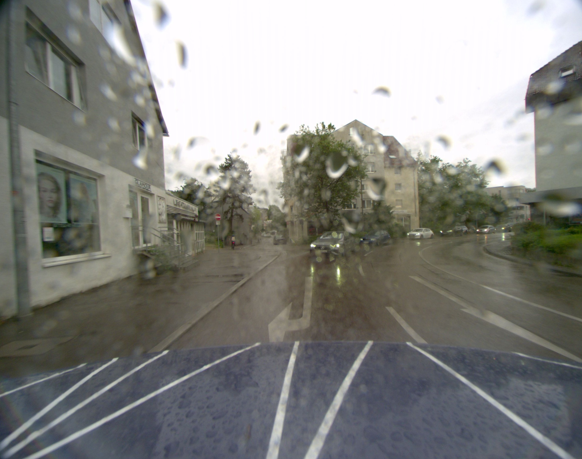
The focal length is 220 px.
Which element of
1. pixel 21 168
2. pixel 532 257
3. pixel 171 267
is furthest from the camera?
pixel 532 257

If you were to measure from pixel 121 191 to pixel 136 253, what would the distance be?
234cm

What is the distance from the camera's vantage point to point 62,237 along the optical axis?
546 centimetres

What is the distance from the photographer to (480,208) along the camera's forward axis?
3885cm

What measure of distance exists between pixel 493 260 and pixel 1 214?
57.9 feet

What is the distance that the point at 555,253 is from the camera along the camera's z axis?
8.20 meters

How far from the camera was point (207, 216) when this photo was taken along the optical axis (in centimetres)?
4112

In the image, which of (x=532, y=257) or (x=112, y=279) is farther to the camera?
(x=532, y=257)

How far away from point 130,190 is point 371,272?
32.1 feet

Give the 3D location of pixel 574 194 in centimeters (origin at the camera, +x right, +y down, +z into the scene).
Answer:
(1629, -199, 1197)

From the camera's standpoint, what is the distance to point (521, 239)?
11.3 m

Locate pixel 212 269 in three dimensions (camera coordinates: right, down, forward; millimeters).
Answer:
(-3408, 1737, 9580)

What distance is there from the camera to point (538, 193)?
13.6 meters

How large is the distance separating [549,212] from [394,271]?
52.9 feet

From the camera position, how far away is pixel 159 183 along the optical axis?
10742mm

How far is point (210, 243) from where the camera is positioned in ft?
100

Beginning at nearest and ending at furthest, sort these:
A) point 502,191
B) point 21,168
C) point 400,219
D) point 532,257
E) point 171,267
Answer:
point 21,168
point 171,267
point 532,257
point 400,219
point 502,191

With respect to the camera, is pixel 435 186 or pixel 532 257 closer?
pixel 532 257

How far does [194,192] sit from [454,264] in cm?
4111

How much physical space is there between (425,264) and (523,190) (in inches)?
3891

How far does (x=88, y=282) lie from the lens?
5.88m

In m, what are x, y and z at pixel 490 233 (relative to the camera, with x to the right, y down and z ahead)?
(34.90, 0.65, 36.98)

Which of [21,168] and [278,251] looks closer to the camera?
[21,168]
